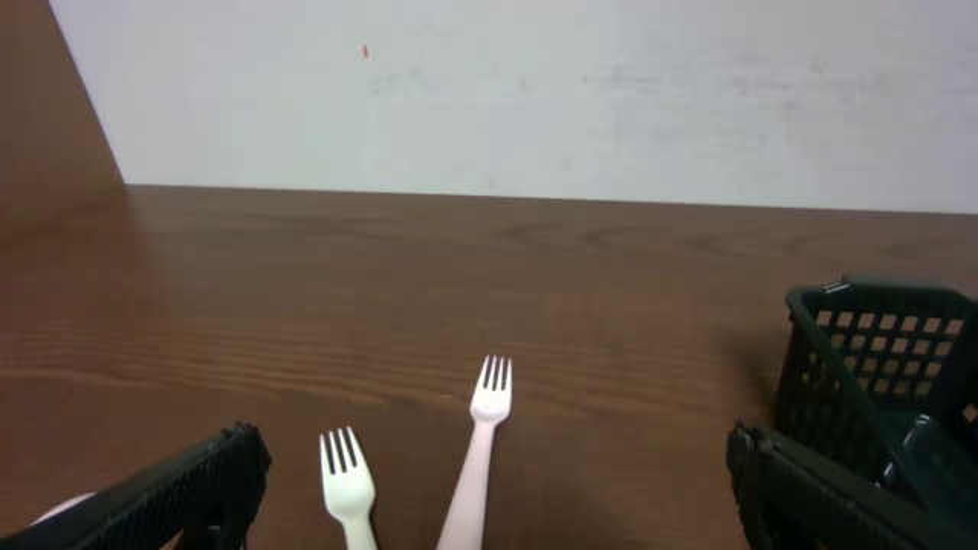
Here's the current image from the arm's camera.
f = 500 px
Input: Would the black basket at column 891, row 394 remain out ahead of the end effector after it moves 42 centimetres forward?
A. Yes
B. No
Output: B. No
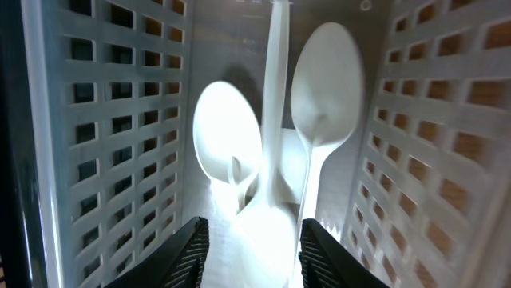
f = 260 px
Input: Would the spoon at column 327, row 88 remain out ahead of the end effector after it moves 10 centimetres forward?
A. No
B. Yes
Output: A. No
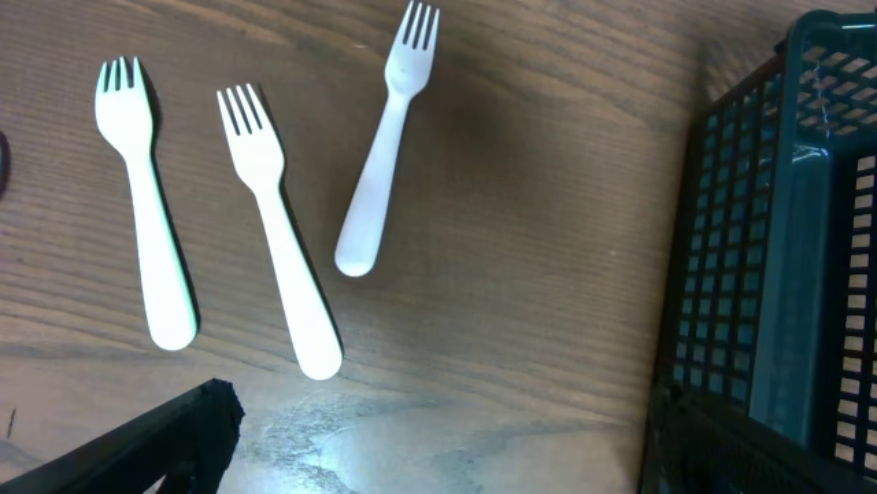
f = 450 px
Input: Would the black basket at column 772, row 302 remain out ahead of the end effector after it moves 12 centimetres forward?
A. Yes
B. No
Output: B. No
